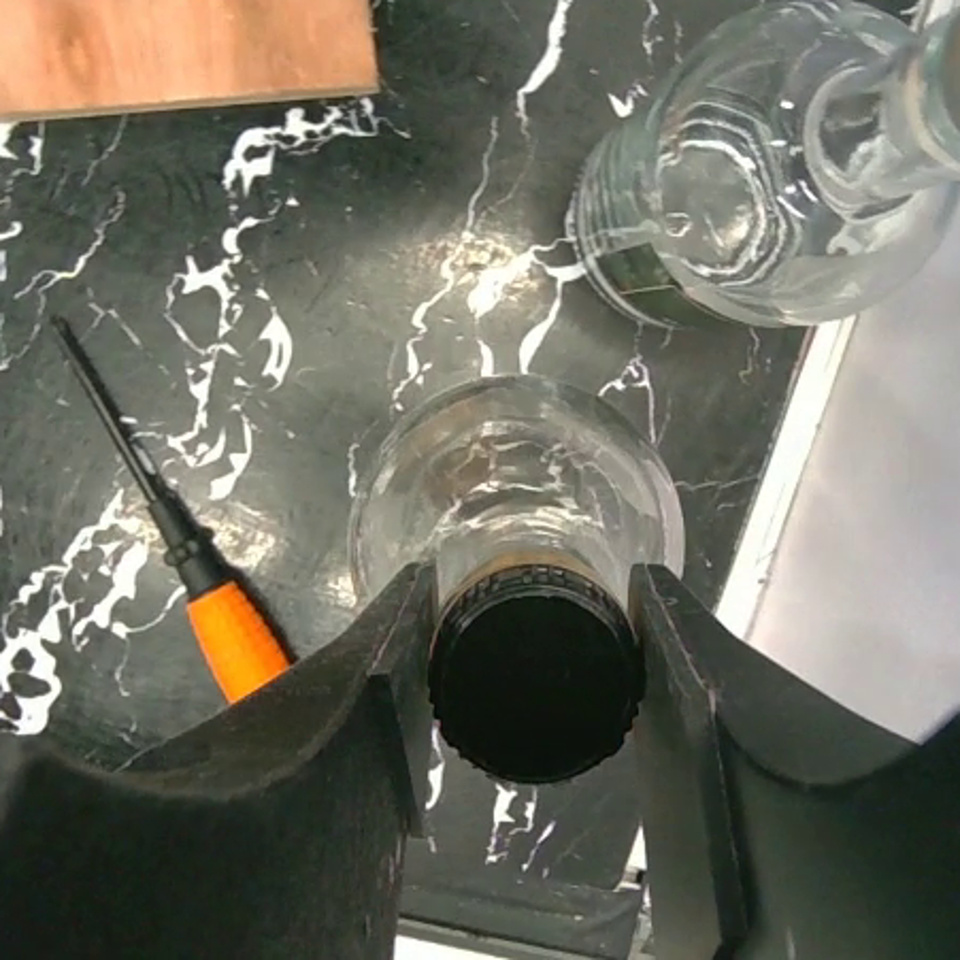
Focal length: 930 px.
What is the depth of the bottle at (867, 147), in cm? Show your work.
Real size ≈ 8.0 cm
Endpoints: (764, 7), (938, 242)
Size in the image = √((938 − 764)² + (242 − 7)²) = 292 px
Distance from the camera = focal length × real size / size in the image = 930 × 8.0 / 292 = 25.5 cm
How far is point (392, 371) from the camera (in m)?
0.385
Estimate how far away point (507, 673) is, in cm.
9.5
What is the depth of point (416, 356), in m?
0.385
